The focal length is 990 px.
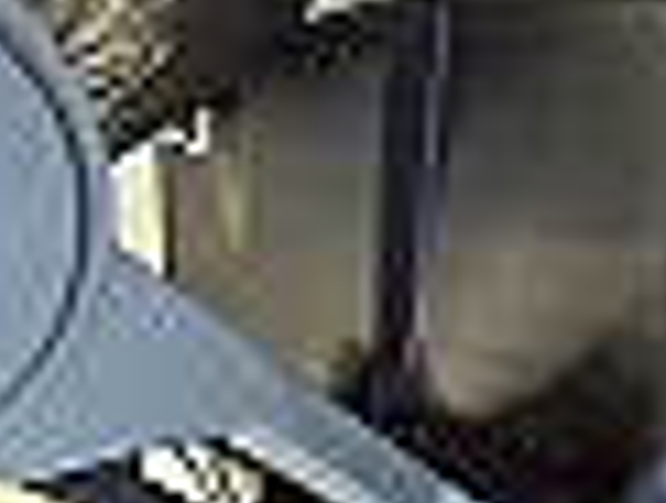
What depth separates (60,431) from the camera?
285mm

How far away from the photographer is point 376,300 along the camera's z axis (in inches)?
23.21

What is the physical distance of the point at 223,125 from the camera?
2.169 ft

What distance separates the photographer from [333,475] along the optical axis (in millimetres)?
367

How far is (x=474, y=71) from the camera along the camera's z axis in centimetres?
56.0

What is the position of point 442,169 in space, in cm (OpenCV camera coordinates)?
(6.5, -4.8, 57.6)

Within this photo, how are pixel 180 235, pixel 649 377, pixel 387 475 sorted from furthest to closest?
1. pixel 180 235
2. pixel 649 377
3. pixel 387 475

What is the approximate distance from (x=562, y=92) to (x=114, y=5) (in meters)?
0.224

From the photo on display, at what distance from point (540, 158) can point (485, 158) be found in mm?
37

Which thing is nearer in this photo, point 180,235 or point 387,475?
point 387,475

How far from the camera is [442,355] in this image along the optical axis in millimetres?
585

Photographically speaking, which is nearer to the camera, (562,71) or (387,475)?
(387,475)

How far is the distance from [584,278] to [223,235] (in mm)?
268

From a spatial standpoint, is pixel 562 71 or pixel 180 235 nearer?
pixel 562 71

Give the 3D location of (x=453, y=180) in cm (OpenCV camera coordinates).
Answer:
(7.0, -4.1, 57.0)

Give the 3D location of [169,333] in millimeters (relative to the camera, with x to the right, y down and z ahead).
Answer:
(-48, 25, 309)

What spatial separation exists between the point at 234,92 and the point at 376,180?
0.424 feet

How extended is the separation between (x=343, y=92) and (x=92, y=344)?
12.74 inches

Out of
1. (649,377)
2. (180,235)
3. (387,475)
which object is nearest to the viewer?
(387,475)

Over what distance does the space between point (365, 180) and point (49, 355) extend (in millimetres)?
323

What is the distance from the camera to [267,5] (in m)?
0.582

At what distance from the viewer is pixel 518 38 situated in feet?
1.767

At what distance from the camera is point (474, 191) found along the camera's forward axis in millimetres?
560
